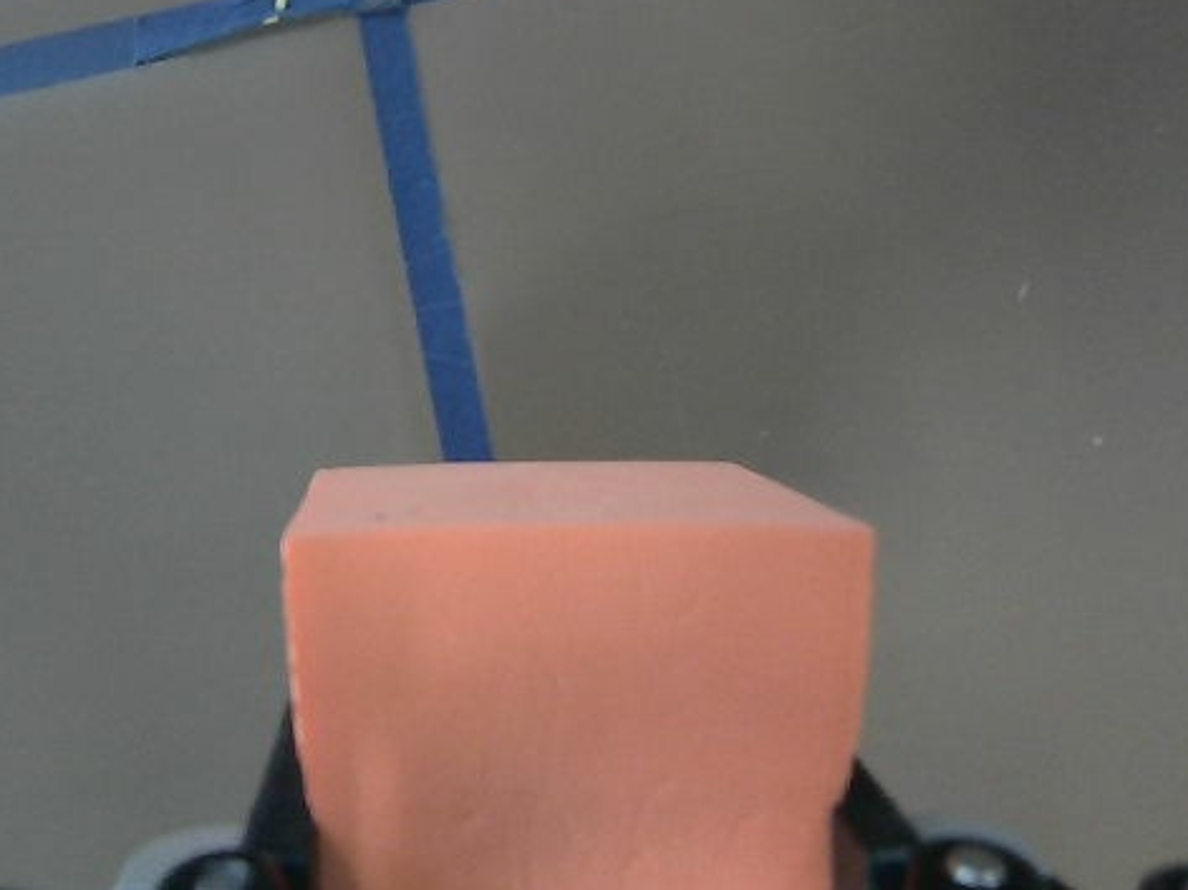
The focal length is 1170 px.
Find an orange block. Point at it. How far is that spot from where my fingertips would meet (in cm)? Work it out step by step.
Where the fingertips would meet: pixel (549, 755), depth ≈ 16.0 cm
Orange block: pixel (576, 676), depth ≈ 11.8 cm
Ahead = object depth - fingertip depth = 11.8 - 16.0 = -4.2 cm
Right of the fingertips ≈ 0.0 cm
Down from the fingertips ≈ -2.3 cm
Total distance = sqrt(ahead^2 + right^2 + down^2) = sqrt((-4.2)^2 + 0.0^2 + (-2.3)^2) = 4.8 cm
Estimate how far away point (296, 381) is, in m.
0.24
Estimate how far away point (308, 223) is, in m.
0.23
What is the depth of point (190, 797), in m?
0.24
